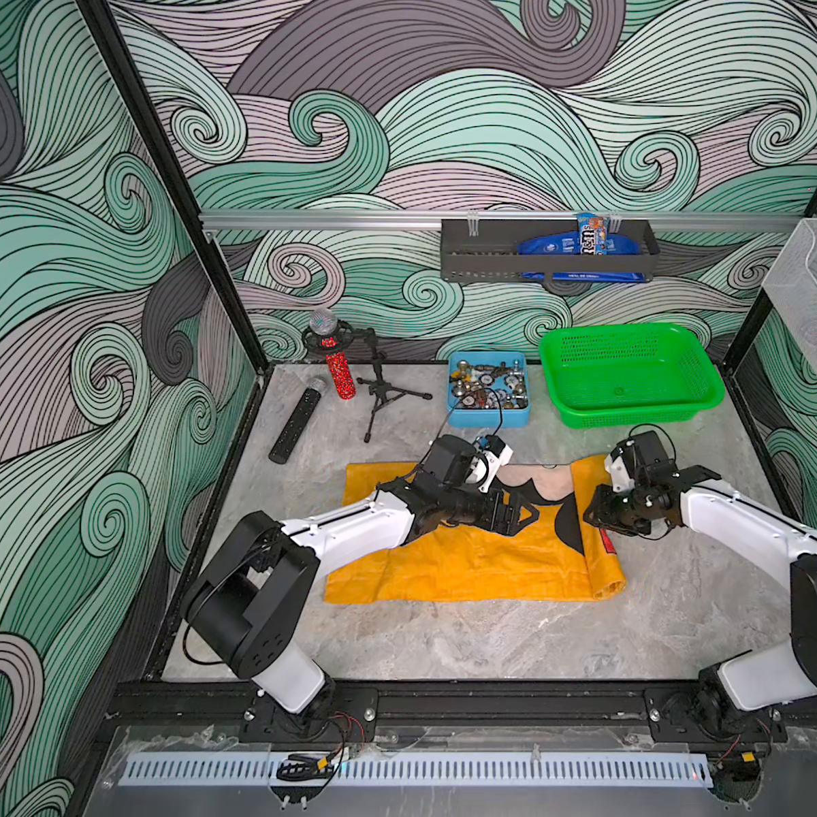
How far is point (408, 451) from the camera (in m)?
1.075
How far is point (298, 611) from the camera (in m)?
0.472
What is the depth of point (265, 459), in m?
1.045
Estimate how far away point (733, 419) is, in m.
1.135
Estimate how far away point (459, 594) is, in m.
0.866
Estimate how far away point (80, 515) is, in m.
0.708
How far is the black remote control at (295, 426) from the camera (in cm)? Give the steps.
True span: about 18.9 cm
Endpoints: (275, 463), (315, 389)
Apparent span = sqrt((315 - 275)^2 + (463 - 389)^2) = 84 px
Focal length: about 490 px
Depth = focal length * true span / apparent span = 490 * 18.9 / 84 = 110.2 cm
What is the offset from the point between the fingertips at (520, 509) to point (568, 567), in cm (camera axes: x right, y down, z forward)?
9.0, 11.3, 4.1
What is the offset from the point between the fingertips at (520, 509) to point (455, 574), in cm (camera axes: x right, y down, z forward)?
-11.4, 12.3, 3.2
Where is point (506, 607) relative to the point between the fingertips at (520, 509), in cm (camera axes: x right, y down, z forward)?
-2.4, 17.1, 0.3
